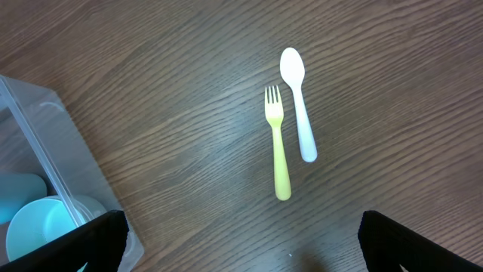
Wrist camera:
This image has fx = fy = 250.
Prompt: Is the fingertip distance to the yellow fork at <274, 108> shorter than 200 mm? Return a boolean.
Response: false

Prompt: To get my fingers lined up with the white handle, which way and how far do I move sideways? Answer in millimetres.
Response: right 91 mm

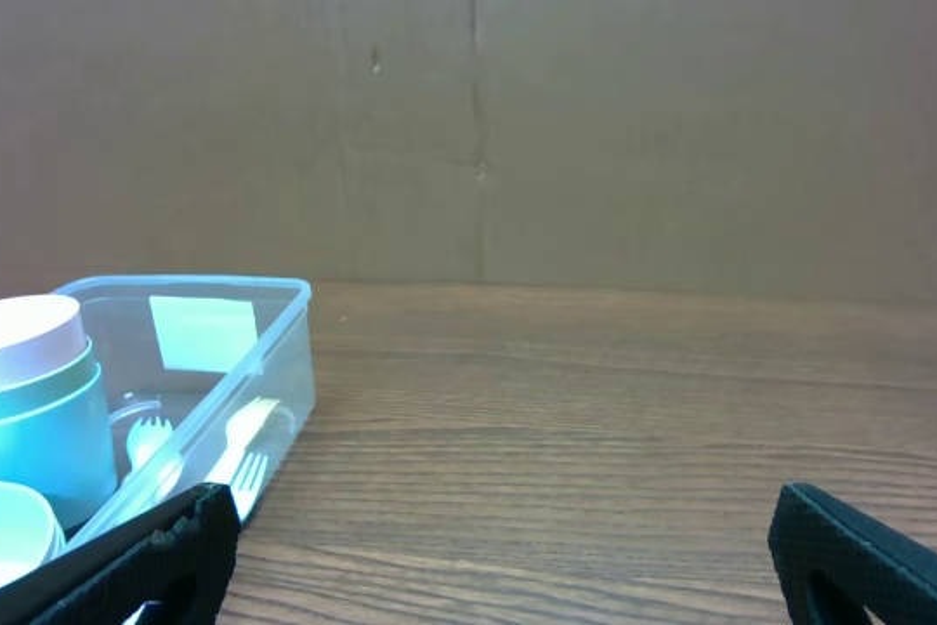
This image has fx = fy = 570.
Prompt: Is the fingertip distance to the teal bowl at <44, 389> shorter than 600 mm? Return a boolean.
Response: true

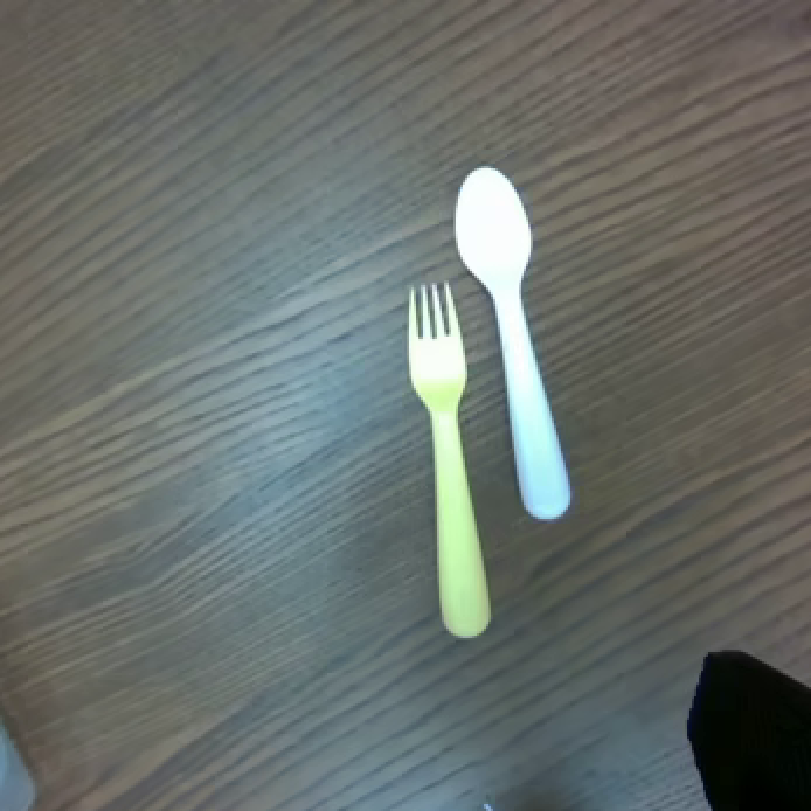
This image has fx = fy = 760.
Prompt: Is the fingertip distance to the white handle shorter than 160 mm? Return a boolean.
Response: false

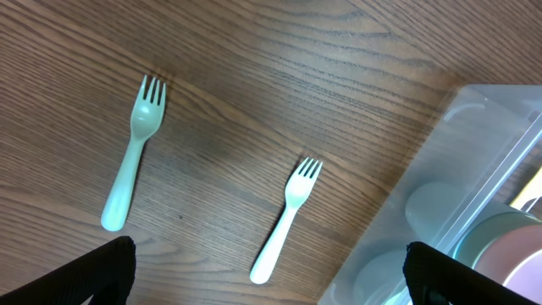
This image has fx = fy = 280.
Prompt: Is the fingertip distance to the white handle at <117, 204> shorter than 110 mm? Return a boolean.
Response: false

